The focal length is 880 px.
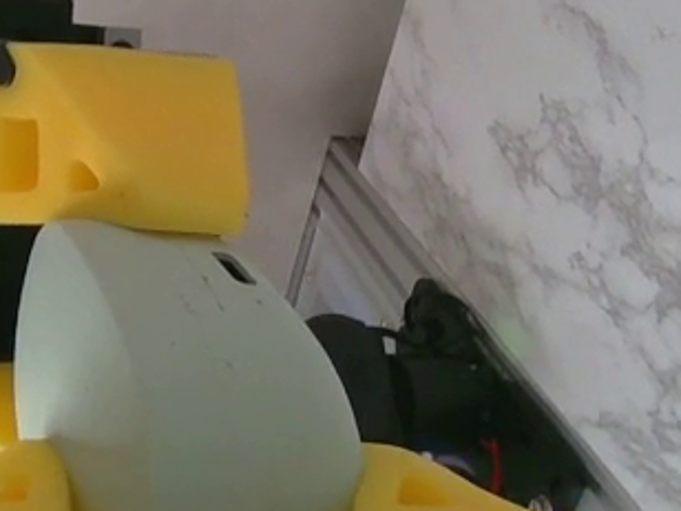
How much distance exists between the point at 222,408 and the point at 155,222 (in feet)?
0.096

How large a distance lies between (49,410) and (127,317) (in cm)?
1.9

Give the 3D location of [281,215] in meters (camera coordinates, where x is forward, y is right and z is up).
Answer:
(0.854, -0.058, 0.039)

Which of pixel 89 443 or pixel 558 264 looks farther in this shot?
pixel 558 264

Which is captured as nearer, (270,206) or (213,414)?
(213,414)

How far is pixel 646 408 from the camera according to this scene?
0.482 m

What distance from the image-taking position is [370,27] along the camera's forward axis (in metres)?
0.778

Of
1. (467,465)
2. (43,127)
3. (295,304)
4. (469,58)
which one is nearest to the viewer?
(43,127)

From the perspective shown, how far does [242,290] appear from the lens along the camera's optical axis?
0.093 metres

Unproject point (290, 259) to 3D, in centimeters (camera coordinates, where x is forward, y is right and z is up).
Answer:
(88.7, -5.2, -0.4)

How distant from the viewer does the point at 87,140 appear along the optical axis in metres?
0.103

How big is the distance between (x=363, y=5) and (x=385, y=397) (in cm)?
37.2

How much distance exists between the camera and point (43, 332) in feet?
0.326

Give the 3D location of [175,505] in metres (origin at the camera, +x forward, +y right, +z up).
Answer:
(0.075, -0.014, -0.021)

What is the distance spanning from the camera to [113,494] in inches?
3.10

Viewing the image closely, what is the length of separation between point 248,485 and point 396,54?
0.673 m

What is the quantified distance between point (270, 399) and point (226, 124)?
44 millimetres

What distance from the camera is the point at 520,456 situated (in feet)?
1.820

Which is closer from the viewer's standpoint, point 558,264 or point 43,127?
point 43,127

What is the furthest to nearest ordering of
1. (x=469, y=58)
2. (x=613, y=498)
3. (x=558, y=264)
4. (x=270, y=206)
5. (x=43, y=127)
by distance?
1. (x=270, y=206)
2. (x=469, y=58)
3. (x=558, y=264)
4. (x=613, y=498)
5. (x=43, y=127)

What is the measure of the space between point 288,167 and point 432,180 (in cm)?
19.7

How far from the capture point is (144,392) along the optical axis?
7.8cm

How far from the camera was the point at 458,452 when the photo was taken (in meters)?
0.579
